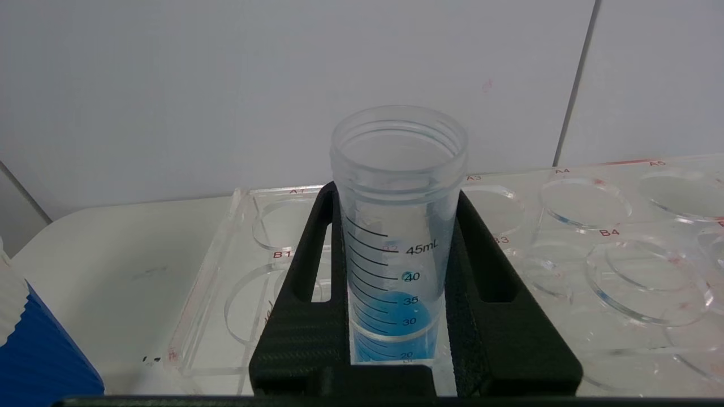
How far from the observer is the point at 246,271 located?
0.252m

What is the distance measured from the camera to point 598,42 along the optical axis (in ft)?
0.773

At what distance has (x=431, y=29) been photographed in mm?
229

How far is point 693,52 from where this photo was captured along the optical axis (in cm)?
23.8

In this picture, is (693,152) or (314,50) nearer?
(314,50)

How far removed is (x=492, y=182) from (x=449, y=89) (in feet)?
0.278

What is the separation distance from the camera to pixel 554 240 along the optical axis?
0.244 metres

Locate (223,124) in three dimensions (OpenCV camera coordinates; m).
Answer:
(-0.102, -0.058, 0.275)

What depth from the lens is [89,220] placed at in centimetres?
31.3

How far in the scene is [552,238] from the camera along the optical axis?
0.806 ft

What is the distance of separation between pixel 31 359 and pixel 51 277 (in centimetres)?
17.1

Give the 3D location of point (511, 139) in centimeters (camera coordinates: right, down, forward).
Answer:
(12.1, -4.8, 28.8)

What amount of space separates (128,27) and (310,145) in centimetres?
14.1

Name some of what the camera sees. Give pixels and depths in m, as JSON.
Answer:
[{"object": "rack", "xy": [566, 226], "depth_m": 0.251}]

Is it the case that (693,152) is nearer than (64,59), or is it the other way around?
(64,59)

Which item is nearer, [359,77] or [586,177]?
[359,77]

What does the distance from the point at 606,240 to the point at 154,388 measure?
28.6cm

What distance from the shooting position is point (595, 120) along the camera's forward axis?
274 millimetres
